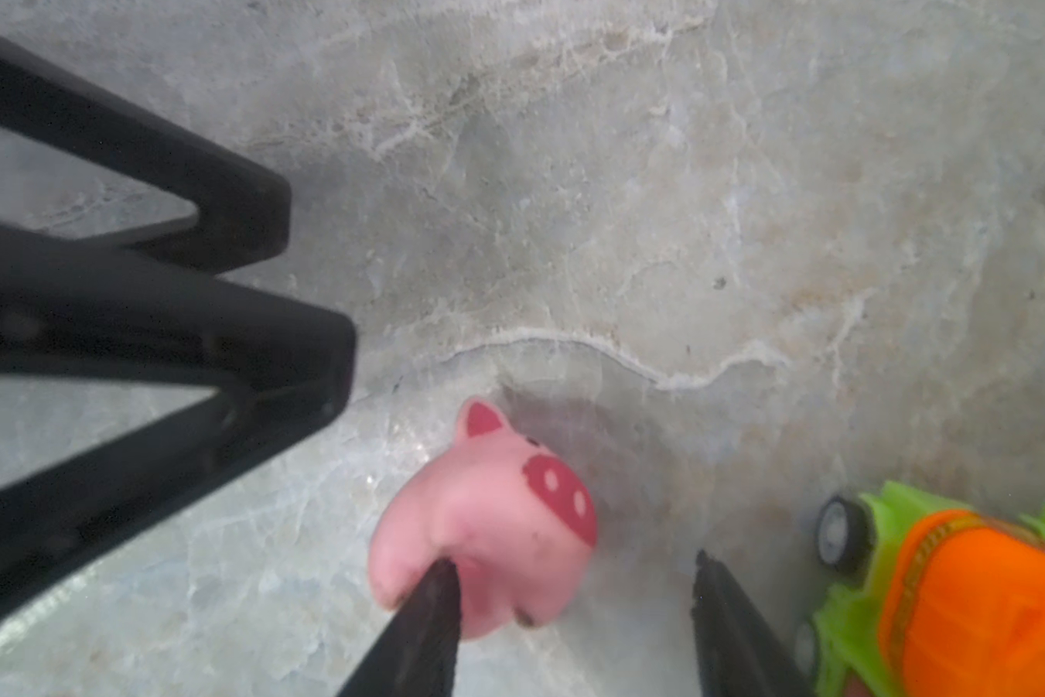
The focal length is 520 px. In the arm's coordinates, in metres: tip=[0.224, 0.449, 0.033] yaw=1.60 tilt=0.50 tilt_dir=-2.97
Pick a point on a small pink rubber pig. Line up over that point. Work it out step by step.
Small pink rubber pig: at (496, 507)
Where the gripper would land: (571, 590)
Gap right in the picture ≈ -0.011 m
Gap up in the picture ≈ 0.018 m
Picture right, in the arm's axes = (cos(yaw), sin(yaw)) = (cos(1.60), sin(1.60)) = (-0.029, 1.000)
Picture up, in the arm's axes = (-sin(yaw), cos(yaw)) = (-1.000, -0.029)
Move = gap right · picture right + gap up · picture up = -0.011 · (-0.029, 1.000) + 0.018 · (-1.000, -0.029) = (-0.018, -0.012) m
New position = tip + move = (0.224, 0.449) + (-0.018, -0.012) = (0.206, 0.437) m
Length of the move = √((-0.018)² + (-0.012)²) = 0.022 m
Lined up to begin with (within 0.02 m)? 0.022 ≥ 0.02, so no
